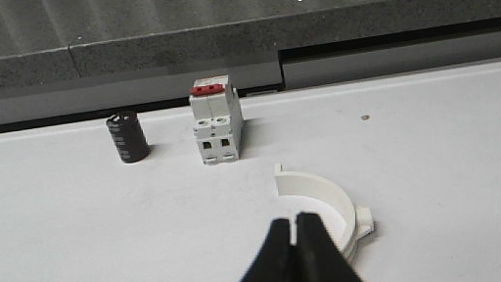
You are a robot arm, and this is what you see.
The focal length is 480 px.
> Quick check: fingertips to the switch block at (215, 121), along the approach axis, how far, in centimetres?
32.5 centimetres.
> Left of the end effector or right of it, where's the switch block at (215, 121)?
Left.
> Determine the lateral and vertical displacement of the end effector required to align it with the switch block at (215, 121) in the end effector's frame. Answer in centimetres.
7.7 centimetres to the left, 8.8 centimetres down.
